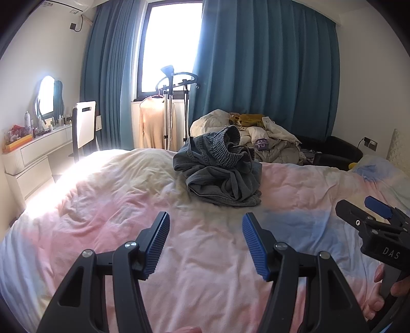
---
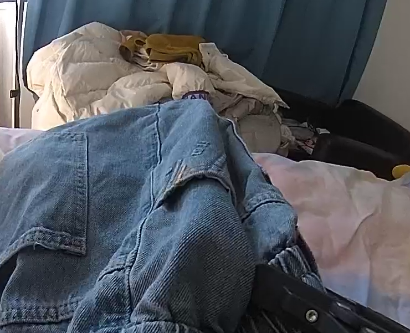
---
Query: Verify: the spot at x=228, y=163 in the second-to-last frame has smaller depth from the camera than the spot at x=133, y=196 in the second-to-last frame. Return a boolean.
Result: False
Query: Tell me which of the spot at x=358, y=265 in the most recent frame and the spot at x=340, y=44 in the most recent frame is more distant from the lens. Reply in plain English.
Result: Of the spot at x=358, y=265 in the most recent frame and the spot at x=340, y=44 in the most recent frame, the one with the larger depth is the spot at x=340, y=44 in the most recent frame.
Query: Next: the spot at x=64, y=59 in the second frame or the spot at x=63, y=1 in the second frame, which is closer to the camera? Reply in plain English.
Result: Checking the spot at x=64, y=59 in the second frame against the spot at x=63, y=1 in the second frame, the one with less depth is the spot at x=64, y=59 in the second frame.
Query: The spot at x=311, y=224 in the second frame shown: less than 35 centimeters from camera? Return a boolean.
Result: False
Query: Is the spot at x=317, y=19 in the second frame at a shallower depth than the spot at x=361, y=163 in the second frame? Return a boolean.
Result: False
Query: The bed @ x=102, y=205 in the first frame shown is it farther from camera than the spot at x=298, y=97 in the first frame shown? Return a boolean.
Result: False
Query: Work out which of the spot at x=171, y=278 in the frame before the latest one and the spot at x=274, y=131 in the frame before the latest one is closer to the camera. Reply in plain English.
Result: The spot at x=171, y=278 in the frame before the latest one and the spot at x=274, y=131 in the frame before the latest one differ in depth, and the closer of them is the spot at x=171, y=278 in the frame before the latest one.
